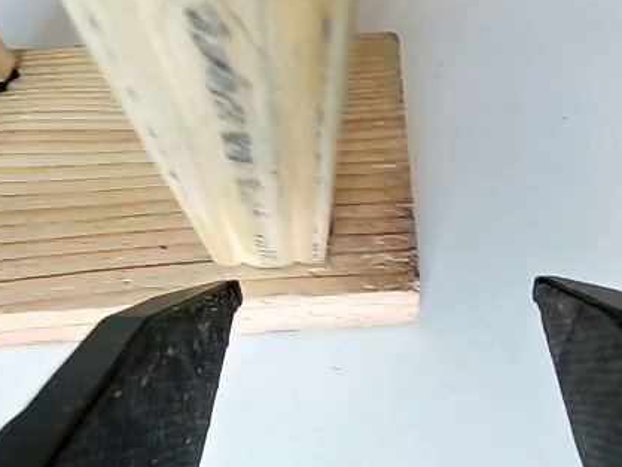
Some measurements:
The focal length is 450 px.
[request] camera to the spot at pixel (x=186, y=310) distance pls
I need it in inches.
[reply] The spot at pixel (x=186, y=310) sits about 3 in away.
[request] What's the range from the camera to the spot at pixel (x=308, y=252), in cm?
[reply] Somewhere near 14 cm.
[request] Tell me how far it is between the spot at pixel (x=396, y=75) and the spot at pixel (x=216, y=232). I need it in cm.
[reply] It's about 11 cm.
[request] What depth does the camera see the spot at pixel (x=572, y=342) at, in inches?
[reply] Close to 3 in.
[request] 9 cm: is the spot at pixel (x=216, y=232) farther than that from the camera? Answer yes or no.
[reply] yes
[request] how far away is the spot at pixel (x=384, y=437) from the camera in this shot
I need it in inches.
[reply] 6 in.
